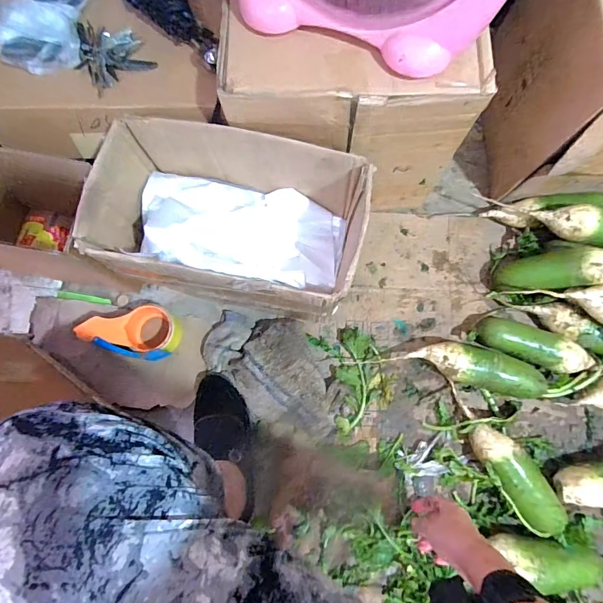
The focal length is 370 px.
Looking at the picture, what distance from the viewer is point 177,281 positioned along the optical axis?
499mm

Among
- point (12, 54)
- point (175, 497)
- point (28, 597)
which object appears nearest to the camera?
point (28, 597)

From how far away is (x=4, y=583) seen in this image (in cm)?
22.7

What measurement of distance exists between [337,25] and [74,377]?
62.9 centimetres

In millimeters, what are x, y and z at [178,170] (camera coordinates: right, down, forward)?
(-197, -210, 598)

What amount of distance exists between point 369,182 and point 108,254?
338 millimetres

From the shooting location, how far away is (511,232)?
72.5 centimetres

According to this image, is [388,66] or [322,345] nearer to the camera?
[388,66]

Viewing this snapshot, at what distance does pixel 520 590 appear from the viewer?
35.1cm

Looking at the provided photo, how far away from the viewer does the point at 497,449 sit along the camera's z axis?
1.891 feet

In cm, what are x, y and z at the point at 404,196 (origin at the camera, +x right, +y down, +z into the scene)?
(18.7, -19.0, 67.7)

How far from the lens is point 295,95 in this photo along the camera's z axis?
17.41 inches

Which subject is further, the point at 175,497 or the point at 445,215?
the point at 445,215

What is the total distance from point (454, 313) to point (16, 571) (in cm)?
65.8

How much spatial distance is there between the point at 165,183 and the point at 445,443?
24.23 inches

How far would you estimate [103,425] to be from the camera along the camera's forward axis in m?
0.28

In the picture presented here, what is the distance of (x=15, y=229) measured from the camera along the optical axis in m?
0.70

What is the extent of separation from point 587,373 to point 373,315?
0.35 meters

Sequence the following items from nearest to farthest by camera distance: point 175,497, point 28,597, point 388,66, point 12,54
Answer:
1. point 28,597
2. point 175,497
3. point 388,66
4. point 12,54

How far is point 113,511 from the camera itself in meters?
0.25

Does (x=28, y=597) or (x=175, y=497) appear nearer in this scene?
(x=28, y=597)

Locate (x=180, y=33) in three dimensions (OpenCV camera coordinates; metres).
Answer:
(-0.170, -0.375, 0.525)

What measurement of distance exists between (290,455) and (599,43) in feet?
2.36
